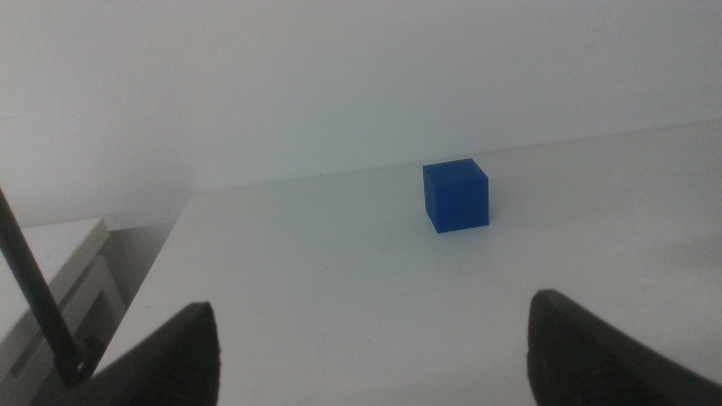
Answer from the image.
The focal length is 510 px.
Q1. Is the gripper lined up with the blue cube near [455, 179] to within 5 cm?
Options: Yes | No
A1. No

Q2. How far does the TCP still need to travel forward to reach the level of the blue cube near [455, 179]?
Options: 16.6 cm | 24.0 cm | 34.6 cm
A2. 34.6 cm

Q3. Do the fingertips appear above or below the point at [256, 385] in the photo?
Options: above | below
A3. above

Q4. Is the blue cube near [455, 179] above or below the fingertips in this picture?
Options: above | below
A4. above

